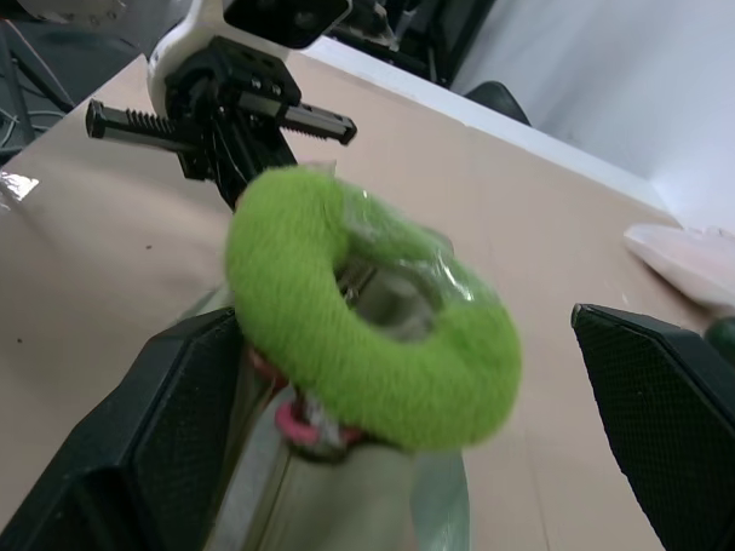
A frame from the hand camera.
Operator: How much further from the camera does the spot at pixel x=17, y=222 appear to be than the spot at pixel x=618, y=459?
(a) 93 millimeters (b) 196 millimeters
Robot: (b) 196 millimeters
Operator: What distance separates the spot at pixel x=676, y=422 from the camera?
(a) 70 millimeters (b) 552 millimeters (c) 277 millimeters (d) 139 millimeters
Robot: (a) 70 millimeters
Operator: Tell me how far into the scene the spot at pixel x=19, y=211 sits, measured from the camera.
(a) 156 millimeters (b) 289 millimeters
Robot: (b) 289 millimeters
